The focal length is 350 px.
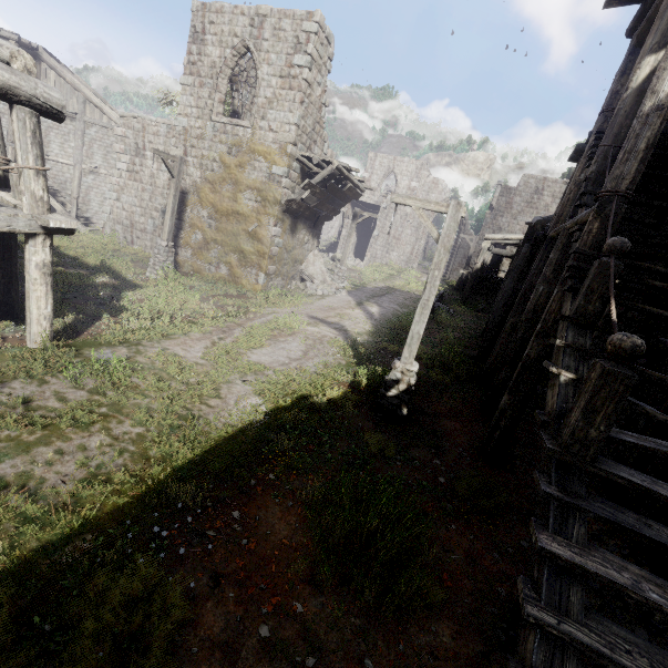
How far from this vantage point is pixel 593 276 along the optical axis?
497 centimetres

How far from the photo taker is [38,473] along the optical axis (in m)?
4.17

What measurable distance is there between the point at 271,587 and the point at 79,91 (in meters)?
29.6

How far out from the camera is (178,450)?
5049 millimetres

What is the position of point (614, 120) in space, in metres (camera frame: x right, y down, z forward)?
(6.02, -4.60, 7.61)

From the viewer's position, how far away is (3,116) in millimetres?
21091

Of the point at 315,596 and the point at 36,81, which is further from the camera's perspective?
the point at 36,81

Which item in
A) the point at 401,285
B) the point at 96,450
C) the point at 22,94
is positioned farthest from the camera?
the point at 401,285

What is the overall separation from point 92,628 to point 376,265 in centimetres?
3416

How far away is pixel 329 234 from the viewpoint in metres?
69.4

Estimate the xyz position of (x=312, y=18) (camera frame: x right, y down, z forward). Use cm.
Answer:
(-82, -1228, 1350)

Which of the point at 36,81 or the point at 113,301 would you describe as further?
the point at 113,301

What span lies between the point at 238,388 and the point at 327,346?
4363 mm

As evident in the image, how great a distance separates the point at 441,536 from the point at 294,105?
1561 cm

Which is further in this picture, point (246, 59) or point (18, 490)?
point (246, 59)

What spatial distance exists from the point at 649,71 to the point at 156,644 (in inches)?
470

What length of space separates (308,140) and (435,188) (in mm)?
23359

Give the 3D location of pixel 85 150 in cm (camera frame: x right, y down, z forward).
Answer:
(-1620, -1203, 2266)

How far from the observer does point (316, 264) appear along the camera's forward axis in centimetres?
2044

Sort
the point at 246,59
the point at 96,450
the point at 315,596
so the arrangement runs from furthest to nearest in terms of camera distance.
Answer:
the point at 246,59 → the point at 96,450 → the point at 315,596

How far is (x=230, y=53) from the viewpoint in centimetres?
1467

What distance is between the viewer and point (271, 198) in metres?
15.2

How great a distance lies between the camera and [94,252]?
59.0 feet
